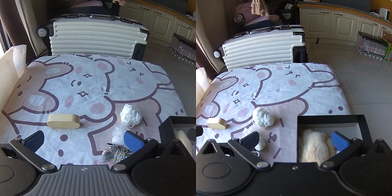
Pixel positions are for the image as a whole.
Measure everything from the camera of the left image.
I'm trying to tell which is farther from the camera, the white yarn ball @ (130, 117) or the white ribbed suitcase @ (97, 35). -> the white ribbed suitcase
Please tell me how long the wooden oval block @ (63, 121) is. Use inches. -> 3.5 inches
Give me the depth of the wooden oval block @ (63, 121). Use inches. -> 12.0 inches
